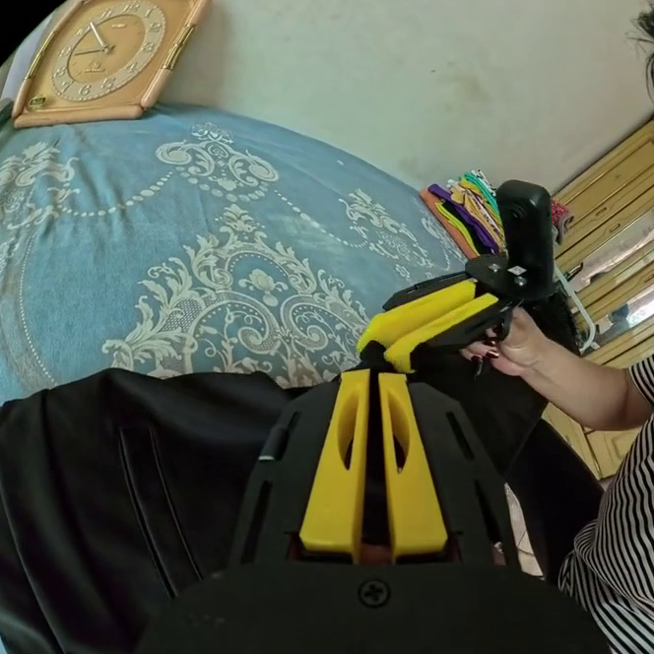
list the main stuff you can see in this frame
A clock, a stack of colorful folded fabric, a black garment, two black and yellow grippers, a person in a striped top and wooden furniture.
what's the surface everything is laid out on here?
It's a bed or similar surface covered with a blue cloth that has a white ornate pattern.
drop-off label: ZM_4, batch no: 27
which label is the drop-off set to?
The drop-off label is ZM_4.
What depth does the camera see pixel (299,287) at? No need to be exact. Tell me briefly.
Pixel (299,287) lies at roughly 51 centimetres from the camera.
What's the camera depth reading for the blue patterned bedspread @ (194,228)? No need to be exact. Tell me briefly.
The distance between the lens and the blue patterned bedspread @ (194,228) is 47 centimetres.
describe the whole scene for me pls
A black and yellow gripper points over a black garment spread on a blue patterned cover, with a second similar gripper held by a person in a striped top. A clock leans at the back left against a pale wall, and a pile of colorful folded fabric sits farther back. Wooden furniture is visible on the right.
